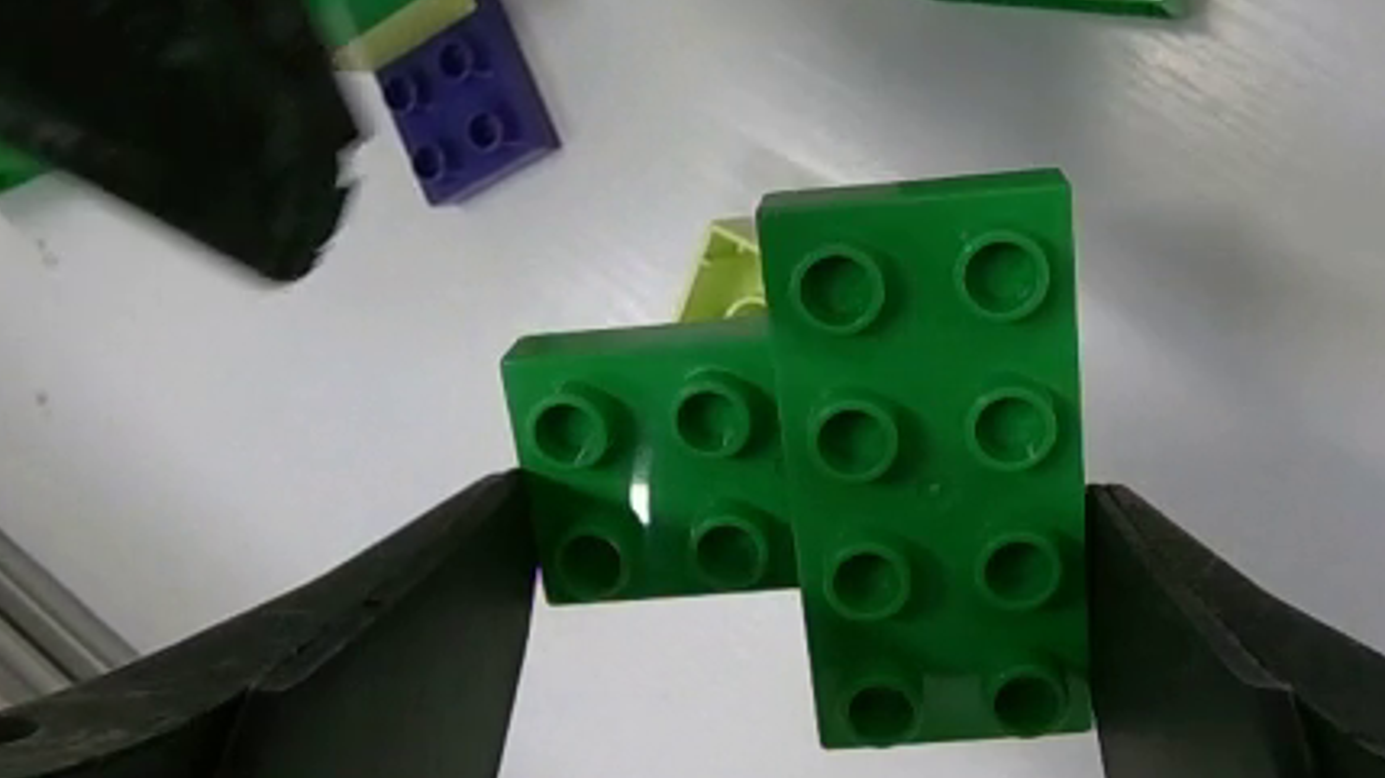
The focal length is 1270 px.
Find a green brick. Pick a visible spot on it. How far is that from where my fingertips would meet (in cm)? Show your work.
Where the fingertips would meet: at (805, 509), depth ≈ 14.9 cm
Green brick: at (924, 298), depth ≈ 12.8 cm
Forward = object depth - fingertip depth = 12.8 - 14.9 = -2.1 cm
Right of the fingertips ≈ 1.3 cm
Down from the fingertips ≈ -2.4 cm
Distance = √(forward² + right² + down²) = √((-2.1)² + 1.3² + (-2.4)²) = 3.4 cm
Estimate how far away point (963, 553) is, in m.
0.134
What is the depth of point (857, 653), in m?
0.137
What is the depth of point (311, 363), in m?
0.305
